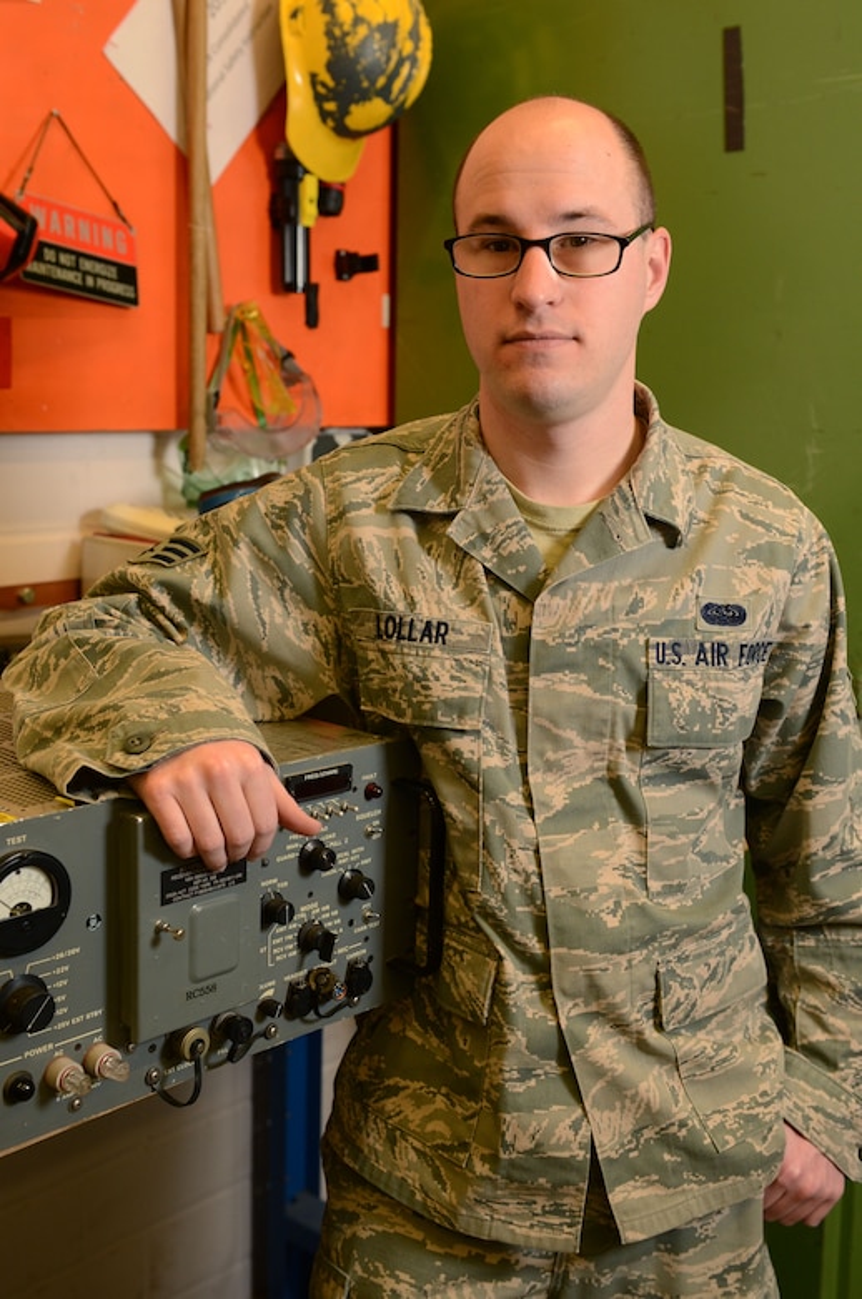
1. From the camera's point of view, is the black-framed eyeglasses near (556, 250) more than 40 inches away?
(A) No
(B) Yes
B
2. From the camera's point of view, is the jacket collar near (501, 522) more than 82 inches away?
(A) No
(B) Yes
A
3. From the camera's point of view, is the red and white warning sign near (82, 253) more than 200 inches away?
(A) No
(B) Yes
A
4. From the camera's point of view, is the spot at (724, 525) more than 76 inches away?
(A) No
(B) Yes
A
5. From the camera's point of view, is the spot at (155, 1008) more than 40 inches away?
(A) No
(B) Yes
B
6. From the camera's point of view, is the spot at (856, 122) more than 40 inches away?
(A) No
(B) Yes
B
